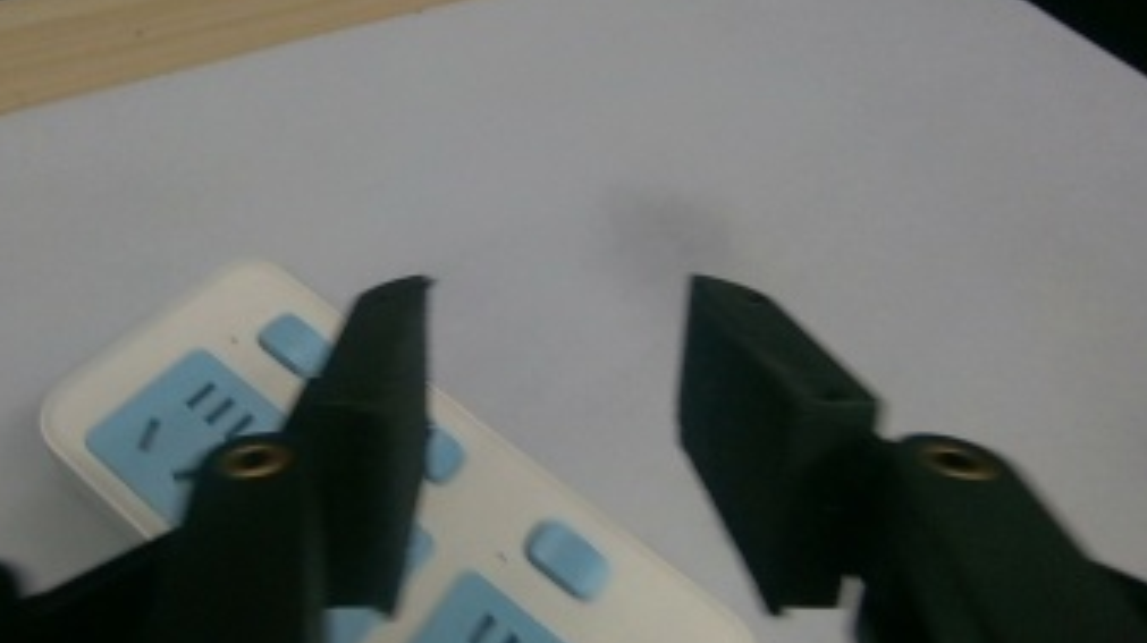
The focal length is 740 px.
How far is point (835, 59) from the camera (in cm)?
38.9
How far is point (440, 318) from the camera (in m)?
0.24
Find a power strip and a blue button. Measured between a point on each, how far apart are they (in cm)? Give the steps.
Power strip: pixel (546, 610), depth ~ 16.2 cm
Blue button: pixel (563, 552), depth ~ 17.0 cm
Offset across the image ~ 1.1 cm
Depth offset = 17.0 - 16.2 = 0.8 cm
Total distance = sqrt(offset across the image**2 + depth offset**2) = sqrt(1.1**2 + 0.8**2) = 1.4 cm
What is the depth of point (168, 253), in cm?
23.1
